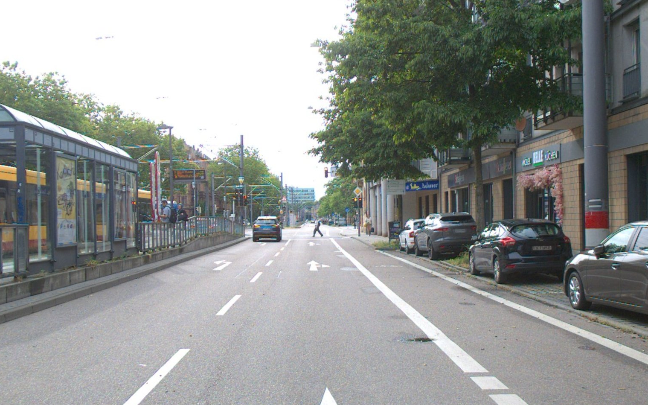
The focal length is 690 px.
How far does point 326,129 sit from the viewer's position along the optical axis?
36556 mm

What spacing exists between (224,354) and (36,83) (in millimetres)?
75310

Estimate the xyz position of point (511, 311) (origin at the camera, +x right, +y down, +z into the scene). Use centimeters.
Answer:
(310, 171, 1131)

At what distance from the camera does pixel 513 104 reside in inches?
825

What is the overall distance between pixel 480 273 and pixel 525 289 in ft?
13.4

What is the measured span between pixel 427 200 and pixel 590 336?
46.8 m

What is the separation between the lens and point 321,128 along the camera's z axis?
3638cm

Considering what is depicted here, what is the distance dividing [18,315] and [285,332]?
4.33 meters

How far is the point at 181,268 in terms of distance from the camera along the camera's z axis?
2099 centimetres

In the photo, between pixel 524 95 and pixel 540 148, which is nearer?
pixel 524 95

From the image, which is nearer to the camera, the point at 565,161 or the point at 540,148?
the point at 565,161

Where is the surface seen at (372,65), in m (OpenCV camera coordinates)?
(1.47, -3.95, 20.98)

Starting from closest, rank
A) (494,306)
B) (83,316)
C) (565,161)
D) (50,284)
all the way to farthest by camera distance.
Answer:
(83,316), (494,306), (50,284), (565,161)

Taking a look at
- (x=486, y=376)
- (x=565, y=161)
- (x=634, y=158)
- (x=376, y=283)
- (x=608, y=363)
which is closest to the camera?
(x=486, y=376)

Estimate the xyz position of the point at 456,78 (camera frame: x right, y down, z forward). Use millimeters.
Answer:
(4232, -3769, 21991)

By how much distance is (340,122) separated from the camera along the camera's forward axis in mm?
35797

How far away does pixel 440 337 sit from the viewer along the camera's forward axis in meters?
8.86

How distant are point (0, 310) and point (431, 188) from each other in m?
40.7

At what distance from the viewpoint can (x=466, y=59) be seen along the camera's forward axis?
1924 centimetres

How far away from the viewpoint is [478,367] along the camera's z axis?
6.92 metres

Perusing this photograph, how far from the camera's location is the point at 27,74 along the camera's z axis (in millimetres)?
73509

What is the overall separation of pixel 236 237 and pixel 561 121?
91.4ft

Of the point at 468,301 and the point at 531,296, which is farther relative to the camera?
the point at 531,296
